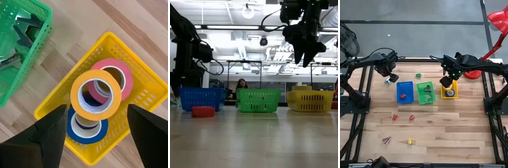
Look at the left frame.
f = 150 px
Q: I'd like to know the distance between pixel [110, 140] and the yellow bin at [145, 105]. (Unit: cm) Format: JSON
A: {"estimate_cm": 7.0}
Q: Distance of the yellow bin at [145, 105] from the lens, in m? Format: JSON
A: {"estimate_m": 0.207}
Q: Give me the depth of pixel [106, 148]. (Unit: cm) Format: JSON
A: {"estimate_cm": 20.8}
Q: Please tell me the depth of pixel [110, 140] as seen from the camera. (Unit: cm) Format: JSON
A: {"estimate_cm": 21.2}
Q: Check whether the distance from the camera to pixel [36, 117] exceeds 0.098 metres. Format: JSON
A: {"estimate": true}
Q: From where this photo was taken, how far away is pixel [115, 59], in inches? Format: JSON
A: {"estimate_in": 7.6}
